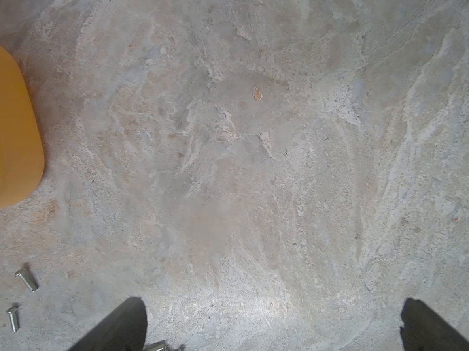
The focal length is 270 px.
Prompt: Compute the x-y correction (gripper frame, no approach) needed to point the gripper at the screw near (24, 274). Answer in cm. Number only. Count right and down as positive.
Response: [-24.1, 11.9]

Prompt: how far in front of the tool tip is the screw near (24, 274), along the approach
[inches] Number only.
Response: 4.7

